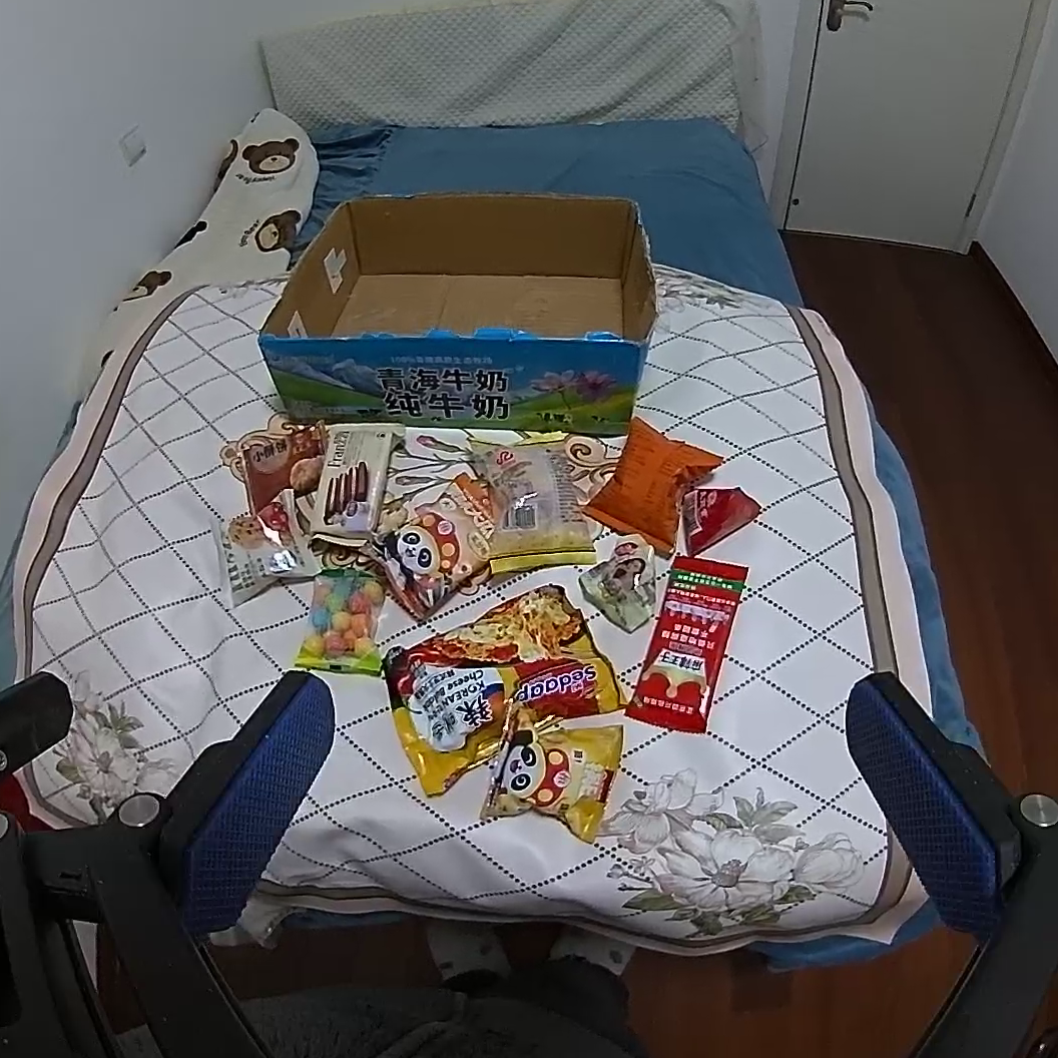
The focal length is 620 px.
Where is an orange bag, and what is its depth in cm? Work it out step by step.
Pixel: (646, 485)
Edge pixels: (628, 532), (677, 441)
Apparent size = sqrt((677 - 628)**2 + (532 - 441)**2) = 103 px
Actual size ~ 9.0 cm
Distance from the camera = focal length * actual size / apparent size = 620 * 9.0 / 103 = 54.2 cm
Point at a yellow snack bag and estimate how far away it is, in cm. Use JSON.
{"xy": [552, 770], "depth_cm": 39.7}
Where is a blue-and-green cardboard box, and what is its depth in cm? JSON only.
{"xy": [424, 309], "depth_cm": 68.9}
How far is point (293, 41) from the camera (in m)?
1.53
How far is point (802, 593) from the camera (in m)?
0.50
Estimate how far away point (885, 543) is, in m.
0.53
